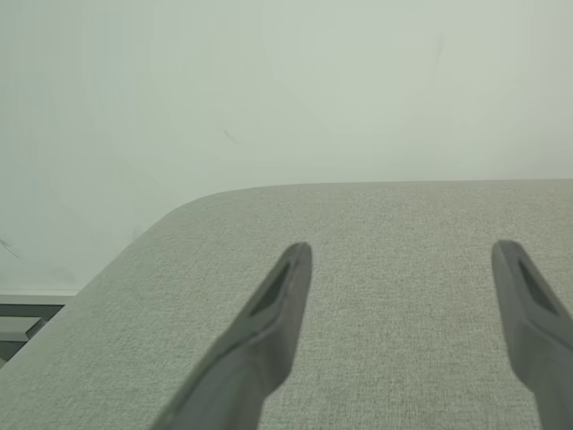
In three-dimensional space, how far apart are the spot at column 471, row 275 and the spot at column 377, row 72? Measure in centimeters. Somewhere around 42 centimeters.
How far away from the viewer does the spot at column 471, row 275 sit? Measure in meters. I'd estimate 0.31 meters.
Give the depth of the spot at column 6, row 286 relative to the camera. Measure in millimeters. It's about 1001 millimeters away.
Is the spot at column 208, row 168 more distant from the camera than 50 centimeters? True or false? true
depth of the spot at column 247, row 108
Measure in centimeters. 71 centimeters from the camera.
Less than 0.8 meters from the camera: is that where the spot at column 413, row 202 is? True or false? true
